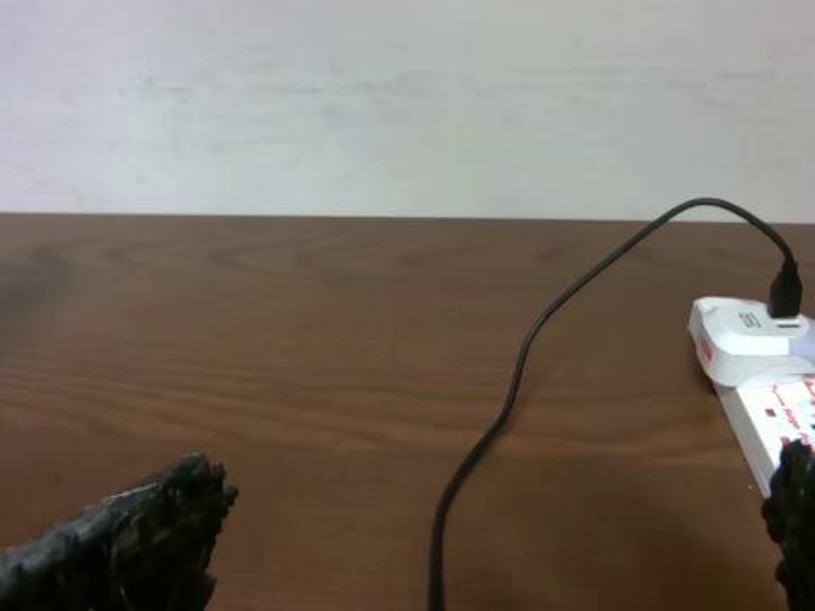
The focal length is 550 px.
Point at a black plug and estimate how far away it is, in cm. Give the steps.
Location: (785, 296)
Edges: (781, 317), (791, 261)
Span in the image = sqrt((791 - 781)**2 + (317 - 261)**2) = 57 px
Actual span ~ 3.5 cm
Distance from the camera = focal length * actual span / span in the image = 550 * 3.5 / 57 = 33.8 cm
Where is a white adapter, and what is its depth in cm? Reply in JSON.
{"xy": [763, 355], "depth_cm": 31.9}
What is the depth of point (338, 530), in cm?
28.0
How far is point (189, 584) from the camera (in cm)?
8.4
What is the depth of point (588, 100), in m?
0.552
